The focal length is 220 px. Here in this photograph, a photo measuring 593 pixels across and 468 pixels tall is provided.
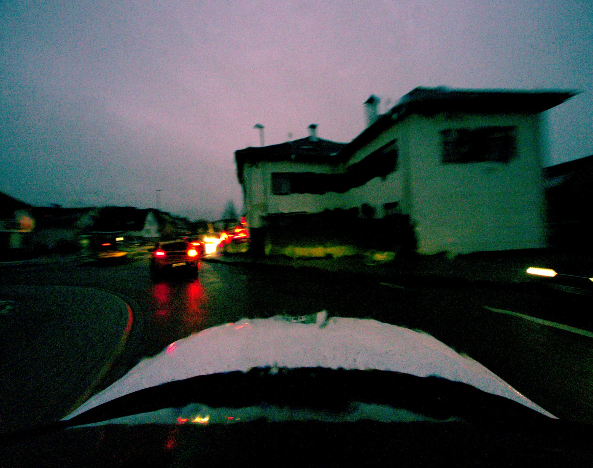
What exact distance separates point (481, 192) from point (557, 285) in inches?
351

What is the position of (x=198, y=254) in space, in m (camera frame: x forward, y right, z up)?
(9.81, -4.50, -0.94)

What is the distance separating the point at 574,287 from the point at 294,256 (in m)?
10.3

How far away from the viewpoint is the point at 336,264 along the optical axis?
375 inches

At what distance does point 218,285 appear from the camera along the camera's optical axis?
7092 mm

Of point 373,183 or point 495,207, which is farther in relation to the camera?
point 373,183

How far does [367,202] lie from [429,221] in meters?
4.58

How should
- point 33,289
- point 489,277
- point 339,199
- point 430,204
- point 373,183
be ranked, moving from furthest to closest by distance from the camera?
point 339,199 > point 373,183 > point 430,204 > point 33,289 > point 489,277

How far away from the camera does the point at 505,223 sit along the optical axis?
11.3 meters

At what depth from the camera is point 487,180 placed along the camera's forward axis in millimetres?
11276

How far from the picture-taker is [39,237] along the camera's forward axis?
3716 centimetres

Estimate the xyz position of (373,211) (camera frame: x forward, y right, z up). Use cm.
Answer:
(1446, 474, 137)

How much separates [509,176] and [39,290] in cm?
1987

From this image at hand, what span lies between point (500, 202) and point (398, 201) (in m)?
4.83

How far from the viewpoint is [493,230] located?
444 inches

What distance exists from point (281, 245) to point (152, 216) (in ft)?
201

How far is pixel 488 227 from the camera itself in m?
11.3

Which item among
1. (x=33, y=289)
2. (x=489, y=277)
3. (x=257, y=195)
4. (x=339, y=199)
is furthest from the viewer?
(x=339, y=199)

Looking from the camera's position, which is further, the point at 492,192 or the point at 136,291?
the point at 492,192

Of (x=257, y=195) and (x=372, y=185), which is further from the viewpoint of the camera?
(x=257, y=195)

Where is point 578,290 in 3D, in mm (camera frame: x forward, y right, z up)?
(3840, 4810, -995)

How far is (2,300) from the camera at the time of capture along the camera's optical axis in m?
5.72

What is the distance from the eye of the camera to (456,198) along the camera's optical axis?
11.2 meters
